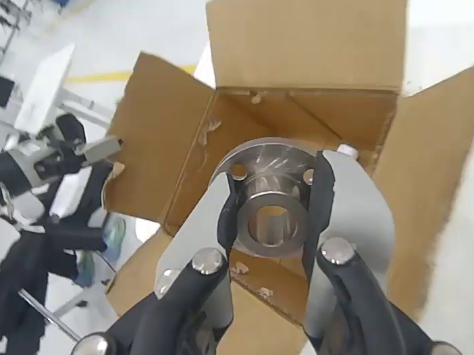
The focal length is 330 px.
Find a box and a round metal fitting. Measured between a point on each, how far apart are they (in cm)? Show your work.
Box: pixel (307, 50), depth ≈ 35.7 cm
Round metal fitting: pixel (269, 169), depth ≈ 12.7 cm
Gap across the image ≈ 14.6 cm
Depth gap = 35.7 − 12.7 = 23.0 cm
Distance = √(gap across the image² + depth gap²) = √(14.6² + 23.0²) = 27.2 cm
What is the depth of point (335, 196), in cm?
10.1
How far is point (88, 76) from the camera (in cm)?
346.1
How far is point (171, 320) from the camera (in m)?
0.073
